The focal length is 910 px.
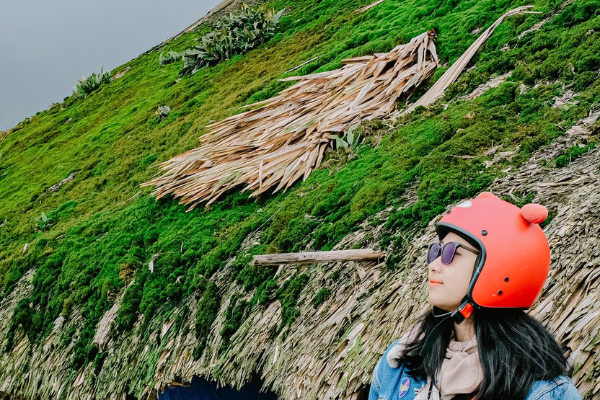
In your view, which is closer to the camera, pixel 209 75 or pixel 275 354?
pixel 275 354

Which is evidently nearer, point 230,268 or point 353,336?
point 353,336

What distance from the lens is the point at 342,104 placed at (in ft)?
16.4

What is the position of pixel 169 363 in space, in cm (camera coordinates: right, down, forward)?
(-54, 68, 371)

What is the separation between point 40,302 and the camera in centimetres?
489

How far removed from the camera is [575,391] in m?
2.07

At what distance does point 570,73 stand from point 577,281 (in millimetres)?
1524

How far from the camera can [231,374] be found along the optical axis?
3379mm

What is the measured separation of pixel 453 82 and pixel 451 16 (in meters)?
1.08

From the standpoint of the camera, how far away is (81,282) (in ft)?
15.2

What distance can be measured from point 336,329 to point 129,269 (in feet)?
5.45

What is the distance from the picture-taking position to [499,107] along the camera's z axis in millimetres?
3982

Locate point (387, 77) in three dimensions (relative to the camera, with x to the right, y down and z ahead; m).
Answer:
(0.45, -0.64, 5.07)

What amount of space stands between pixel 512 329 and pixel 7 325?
3.50 meters

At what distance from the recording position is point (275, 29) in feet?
28.0

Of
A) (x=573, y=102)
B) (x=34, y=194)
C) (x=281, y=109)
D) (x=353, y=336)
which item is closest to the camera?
(x=353, y=336)

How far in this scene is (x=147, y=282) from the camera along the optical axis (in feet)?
13.8

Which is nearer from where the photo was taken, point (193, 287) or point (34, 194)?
point (193, 287)

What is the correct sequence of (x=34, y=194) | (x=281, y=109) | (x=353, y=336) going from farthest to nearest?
(x=34, y=194) > (x=281, y=109) > (x=353, y=336)

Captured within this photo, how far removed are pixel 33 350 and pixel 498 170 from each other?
2.57 meters

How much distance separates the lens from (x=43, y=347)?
4.55m

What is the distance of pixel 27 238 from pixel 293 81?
78.7 inches

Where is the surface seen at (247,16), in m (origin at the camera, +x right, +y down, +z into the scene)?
(-0.50, -1.68, 8.63)
